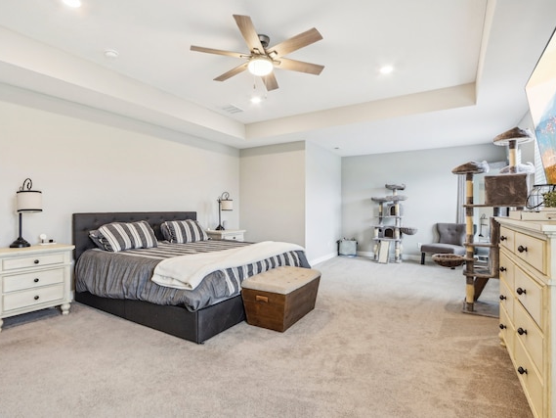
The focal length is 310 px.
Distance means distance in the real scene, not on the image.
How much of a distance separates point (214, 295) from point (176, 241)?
6.83 ft

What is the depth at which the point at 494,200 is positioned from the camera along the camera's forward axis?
2.95 m

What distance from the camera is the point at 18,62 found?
9.15 ft

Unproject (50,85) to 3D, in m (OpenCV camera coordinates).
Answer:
(-2.46, -1.33, 3.23)

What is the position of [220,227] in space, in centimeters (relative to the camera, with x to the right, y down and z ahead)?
(-108, 35, 569)

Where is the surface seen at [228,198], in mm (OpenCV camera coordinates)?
(-1016, -216, 6211)

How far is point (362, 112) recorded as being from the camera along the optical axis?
4.66 metres

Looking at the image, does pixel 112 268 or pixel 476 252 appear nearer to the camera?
pixel 112 268

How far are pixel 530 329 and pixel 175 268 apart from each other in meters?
2.47

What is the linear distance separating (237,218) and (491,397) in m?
5.24

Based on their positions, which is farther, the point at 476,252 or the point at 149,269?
the point at 476,252

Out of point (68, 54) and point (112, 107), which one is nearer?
point (68, 54)

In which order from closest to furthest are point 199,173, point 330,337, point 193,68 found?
1. point 330,337
2. point 193,68
3. point 199,173

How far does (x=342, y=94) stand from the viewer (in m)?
4.32

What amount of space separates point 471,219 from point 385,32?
88.2 inches

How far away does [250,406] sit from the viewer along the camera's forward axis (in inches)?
70.1

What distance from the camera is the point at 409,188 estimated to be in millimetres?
6956

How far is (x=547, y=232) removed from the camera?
1361 mm

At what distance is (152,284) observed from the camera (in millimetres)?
2811

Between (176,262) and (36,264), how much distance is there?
4.94ft

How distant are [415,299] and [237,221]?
3795 millimetres

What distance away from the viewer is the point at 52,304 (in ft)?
10.2

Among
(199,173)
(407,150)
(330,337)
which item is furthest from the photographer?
(407,150)
